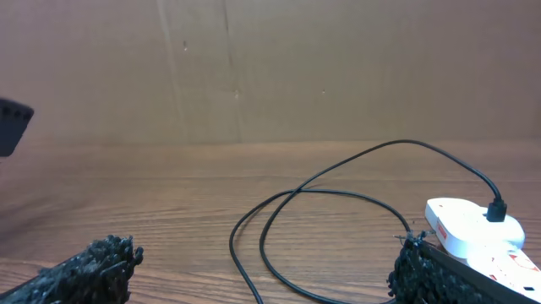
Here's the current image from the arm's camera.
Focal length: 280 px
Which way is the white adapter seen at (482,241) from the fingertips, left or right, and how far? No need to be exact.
21 centimeters to the right.

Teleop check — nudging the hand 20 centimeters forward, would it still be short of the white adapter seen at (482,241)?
No.

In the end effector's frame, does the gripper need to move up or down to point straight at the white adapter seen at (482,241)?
Down.

